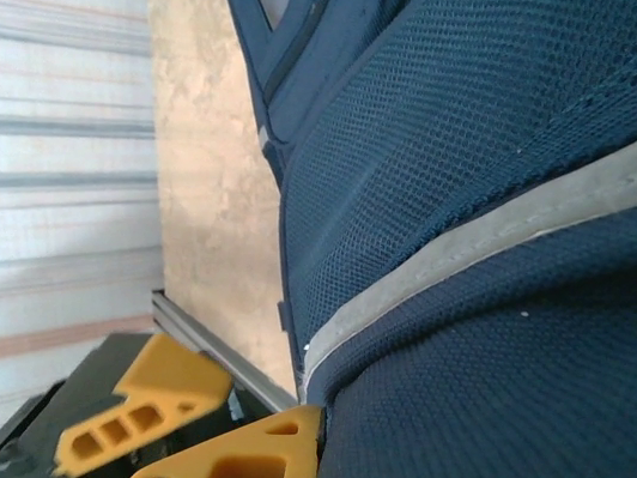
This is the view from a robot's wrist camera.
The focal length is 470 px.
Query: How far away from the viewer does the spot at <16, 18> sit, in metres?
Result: About 0.603 metres from the camera.
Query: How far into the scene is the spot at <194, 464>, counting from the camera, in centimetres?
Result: Somewhere near 6.6 centimetres.
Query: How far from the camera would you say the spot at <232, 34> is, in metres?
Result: I'd say 0.429 metres.
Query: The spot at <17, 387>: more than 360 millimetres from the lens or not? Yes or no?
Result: Yes
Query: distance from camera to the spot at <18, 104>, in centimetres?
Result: The camera is 62.1 centimetres from the spot at <18, 104>.
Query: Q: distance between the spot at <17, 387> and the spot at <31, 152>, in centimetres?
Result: Looks like 33.9 centimetres.
